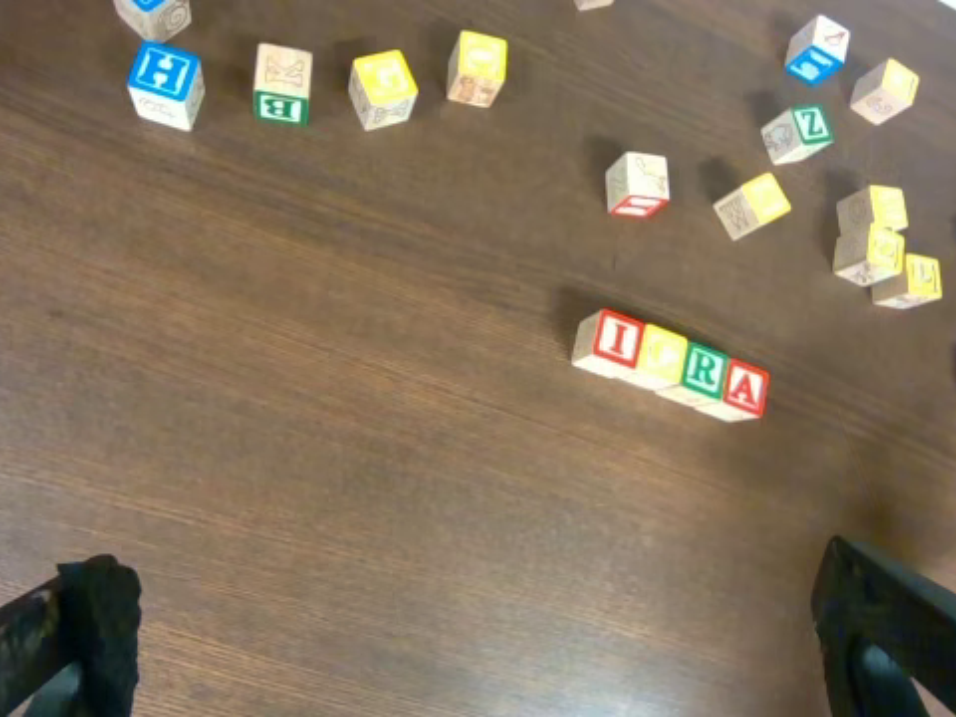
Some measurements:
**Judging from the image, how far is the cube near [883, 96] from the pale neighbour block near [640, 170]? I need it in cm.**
That's roughly 25cm.

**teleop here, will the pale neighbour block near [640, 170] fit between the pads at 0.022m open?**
No

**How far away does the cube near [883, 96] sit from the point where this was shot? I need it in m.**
About 0.50m from the camera.

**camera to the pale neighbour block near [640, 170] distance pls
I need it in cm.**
42cm from the camera.

